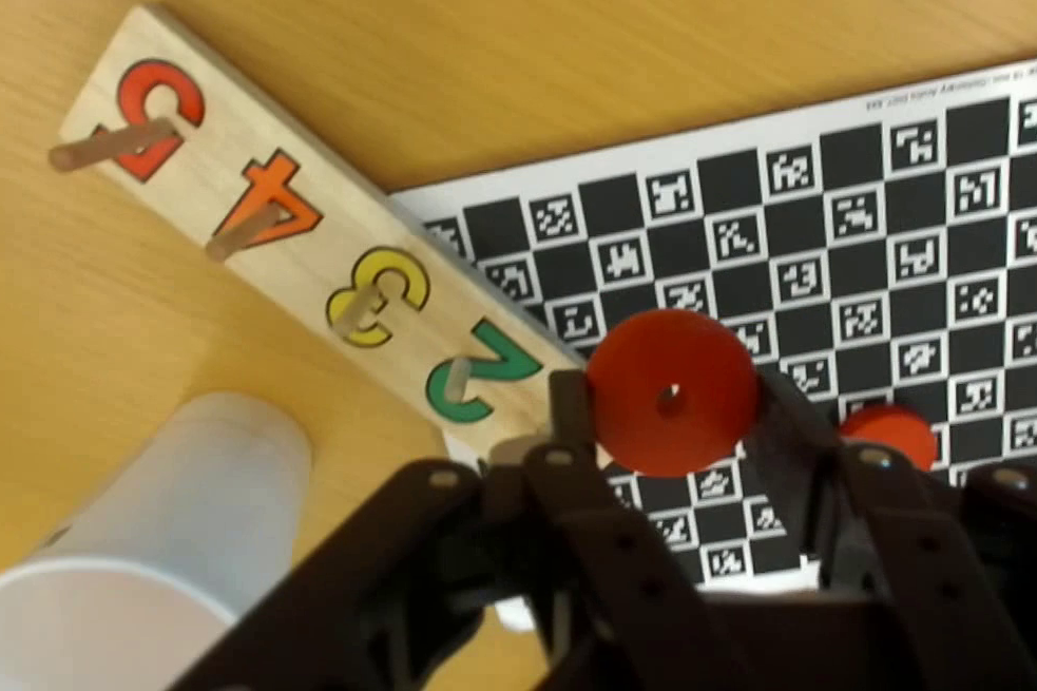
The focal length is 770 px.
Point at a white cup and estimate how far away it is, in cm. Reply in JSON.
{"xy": [103, 613], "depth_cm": 26.1}
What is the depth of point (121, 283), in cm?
28.3
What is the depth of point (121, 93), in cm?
24.1
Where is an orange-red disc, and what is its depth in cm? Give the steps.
Position in the image: (887, 425)
Edge pixels: (853, 414), (936, 448)
Size in pixels = sqrt((936 - 853)**2 + (448 - 414)**2) = 90 px
True size ~ 3.3 cm
Distance from the camera = focal length * true size / size in pixels = 770 * 3.3 / 90 = 28.2 cm
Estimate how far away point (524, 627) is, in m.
0.335
